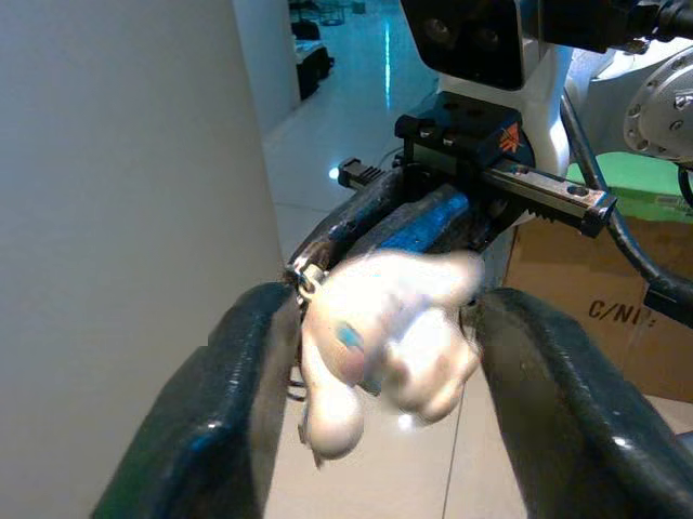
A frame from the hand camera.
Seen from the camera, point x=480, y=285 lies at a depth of 125 mm.
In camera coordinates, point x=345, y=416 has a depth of 98 mm.
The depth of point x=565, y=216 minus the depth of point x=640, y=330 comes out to -701 mm.
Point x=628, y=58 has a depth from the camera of 193 mm.
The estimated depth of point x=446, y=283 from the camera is 104 mm.
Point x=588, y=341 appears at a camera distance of 74 mm.
